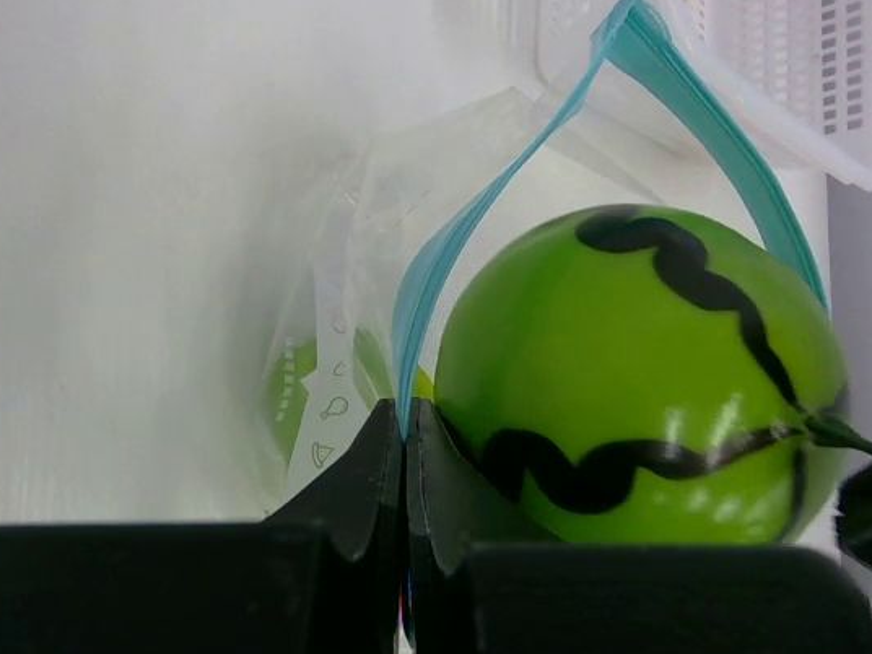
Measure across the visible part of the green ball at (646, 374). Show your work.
True size ≈ 7.5 cm
Edges: (435, 374), (845, 374)
Size in pixels = 845 - 435 = 410 px
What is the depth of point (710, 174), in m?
0.470
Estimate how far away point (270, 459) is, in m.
0.251
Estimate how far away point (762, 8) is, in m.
0.460
